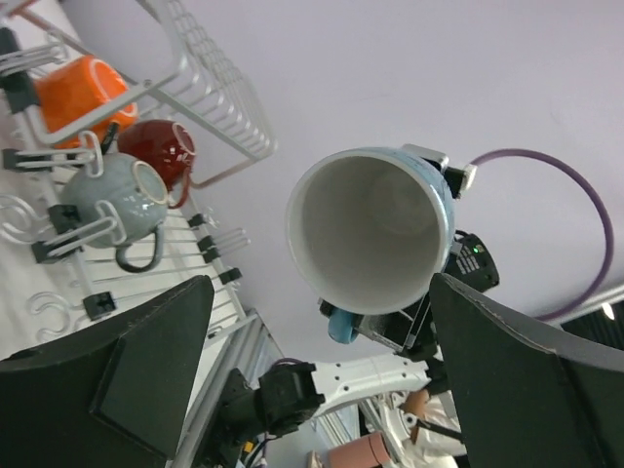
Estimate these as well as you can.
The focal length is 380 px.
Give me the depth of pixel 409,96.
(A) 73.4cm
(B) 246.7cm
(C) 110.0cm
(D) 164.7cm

(A) 73.4cm

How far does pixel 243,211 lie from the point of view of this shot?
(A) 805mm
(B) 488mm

(A) 805mm

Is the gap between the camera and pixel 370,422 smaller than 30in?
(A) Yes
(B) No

(B) No

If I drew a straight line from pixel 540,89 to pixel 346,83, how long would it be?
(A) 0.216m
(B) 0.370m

(B) 0.370m

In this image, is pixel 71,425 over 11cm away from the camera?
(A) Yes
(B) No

(B) No

